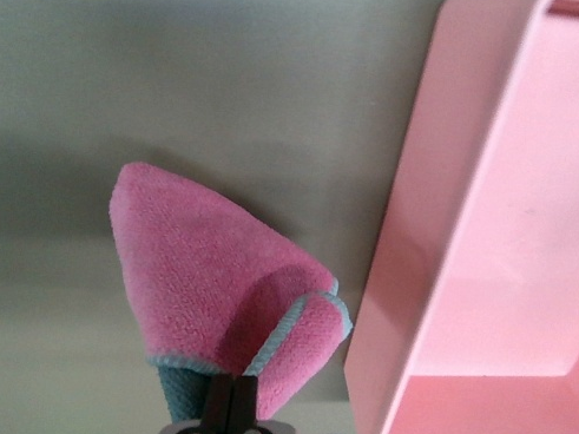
What depth does the camera see the bin at x=499, y=243 at?
350 mm
What depth does the camera see the spot at x=98, y=110 at?
266 mm
What depth does the camera see the spot at x=377, y=152 at?
305 mm
What depth does the camera see the cloth at x=212, y=289 at?
202 mm
What depth does the camera see the spot at x=241, y=113 at?
280 mm
